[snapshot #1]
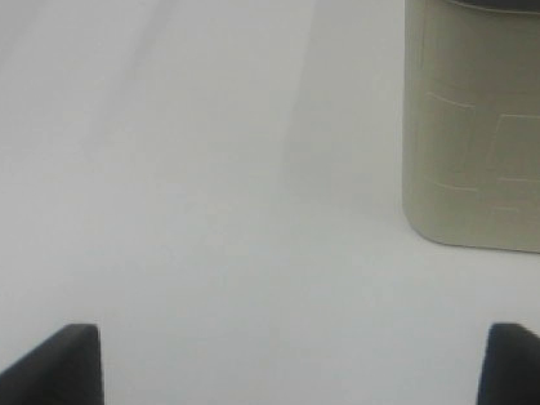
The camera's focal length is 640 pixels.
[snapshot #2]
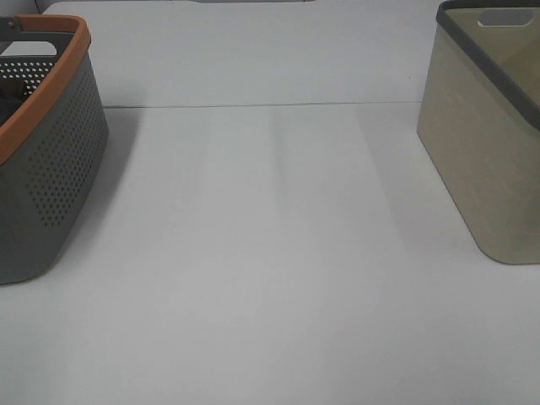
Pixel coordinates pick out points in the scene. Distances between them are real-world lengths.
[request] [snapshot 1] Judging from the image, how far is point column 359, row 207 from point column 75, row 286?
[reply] ~201mm
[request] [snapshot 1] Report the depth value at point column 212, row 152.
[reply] ~500mm
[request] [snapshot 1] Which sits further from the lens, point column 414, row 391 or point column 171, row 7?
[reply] point column 171, row 7
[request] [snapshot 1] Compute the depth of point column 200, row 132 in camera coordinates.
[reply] ~516mm
